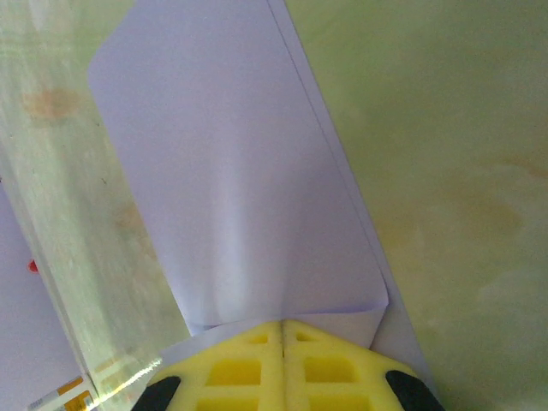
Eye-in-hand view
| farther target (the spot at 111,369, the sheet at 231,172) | The spot at 111,369. |
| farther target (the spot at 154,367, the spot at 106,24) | The spot at 154,367. |
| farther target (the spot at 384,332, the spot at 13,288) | The spot at 13,288. |
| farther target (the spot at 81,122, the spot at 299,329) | The spot at 81,122. |
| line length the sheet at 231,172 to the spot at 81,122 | 11.9 cm. |
